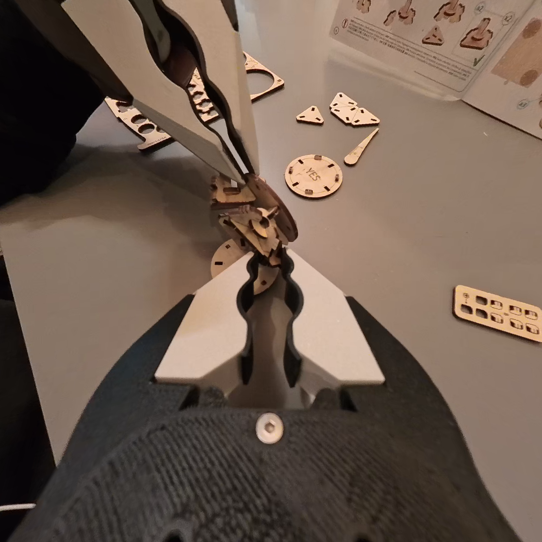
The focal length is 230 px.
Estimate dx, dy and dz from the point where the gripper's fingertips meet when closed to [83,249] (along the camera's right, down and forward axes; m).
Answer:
(-0.159, -0.003, 0.040)

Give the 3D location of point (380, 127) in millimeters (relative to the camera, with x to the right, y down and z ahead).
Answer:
(115, -150, 238)

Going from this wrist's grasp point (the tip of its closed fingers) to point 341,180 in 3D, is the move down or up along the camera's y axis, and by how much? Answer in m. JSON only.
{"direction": "up", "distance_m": 0.068}

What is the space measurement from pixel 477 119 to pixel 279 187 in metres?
0.222

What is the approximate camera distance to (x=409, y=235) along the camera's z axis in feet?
0.607

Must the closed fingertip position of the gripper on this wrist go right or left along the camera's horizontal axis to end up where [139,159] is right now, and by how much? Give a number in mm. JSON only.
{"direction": "left", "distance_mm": 135}

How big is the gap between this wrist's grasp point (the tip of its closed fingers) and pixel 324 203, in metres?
0.083

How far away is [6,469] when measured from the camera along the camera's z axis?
133mm

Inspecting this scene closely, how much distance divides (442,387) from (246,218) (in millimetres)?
157

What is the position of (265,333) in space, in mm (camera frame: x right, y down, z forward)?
(-4, 44, 159)

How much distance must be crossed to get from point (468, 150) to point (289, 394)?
0.275m

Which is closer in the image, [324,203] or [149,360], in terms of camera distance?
[149,360]

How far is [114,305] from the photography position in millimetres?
171

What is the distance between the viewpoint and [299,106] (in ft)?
0.843

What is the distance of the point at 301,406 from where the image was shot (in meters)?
0.140

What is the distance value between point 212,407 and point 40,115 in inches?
10.70

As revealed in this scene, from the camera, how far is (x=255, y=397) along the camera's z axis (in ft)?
0.468

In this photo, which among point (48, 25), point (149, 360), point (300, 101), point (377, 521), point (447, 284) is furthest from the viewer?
point (300, 101)

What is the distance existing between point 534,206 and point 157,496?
29.9 cm

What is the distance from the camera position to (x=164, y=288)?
176 mm

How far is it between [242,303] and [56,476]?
0.215 feet

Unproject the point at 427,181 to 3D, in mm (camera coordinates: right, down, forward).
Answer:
(142, -81, 206)

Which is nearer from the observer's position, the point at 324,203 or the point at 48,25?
the point at 48,25

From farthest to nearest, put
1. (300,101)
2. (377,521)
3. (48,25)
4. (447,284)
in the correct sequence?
1. (300,101)
2. (447,284)
3. (48,25)
4. (377,521)

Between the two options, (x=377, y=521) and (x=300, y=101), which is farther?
(x=300, y=101)

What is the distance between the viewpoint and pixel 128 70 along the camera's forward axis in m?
0.104

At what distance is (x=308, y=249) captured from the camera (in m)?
0.184
